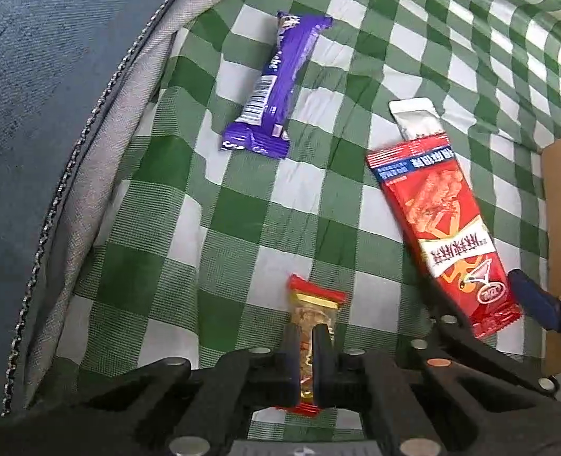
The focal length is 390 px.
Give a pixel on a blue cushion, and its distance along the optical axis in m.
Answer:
(1,70), 0.083 m

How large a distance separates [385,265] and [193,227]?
0.119m

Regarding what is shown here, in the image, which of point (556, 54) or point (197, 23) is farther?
point (556, 54)

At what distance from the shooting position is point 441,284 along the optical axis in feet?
0.760

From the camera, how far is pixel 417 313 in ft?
0.759

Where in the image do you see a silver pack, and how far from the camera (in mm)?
(415, 118), 276 mm

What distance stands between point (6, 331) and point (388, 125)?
263 mm

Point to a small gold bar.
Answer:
[312, 320]

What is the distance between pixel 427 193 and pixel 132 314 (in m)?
0.194

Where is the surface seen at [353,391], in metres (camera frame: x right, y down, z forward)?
(0.018, 0.042, 0.092)

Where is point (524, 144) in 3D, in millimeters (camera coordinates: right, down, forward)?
(237, -84, 323)

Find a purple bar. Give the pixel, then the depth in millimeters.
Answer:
(272,86), 220 millimeters

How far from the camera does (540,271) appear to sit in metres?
0.286

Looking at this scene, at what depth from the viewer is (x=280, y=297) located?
0.207m

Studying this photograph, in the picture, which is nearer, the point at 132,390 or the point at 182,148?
the point at 132,390

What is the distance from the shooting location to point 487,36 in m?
0.362

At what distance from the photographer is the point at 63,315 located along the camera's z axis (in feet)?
0.523

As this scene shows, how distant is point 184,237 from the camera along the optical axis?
0.177 metres

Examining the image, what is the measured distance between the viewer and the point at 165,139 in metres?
0.188

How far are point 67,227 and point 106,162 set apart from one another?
38mm

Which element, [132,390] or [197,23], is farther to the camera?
[197,23]
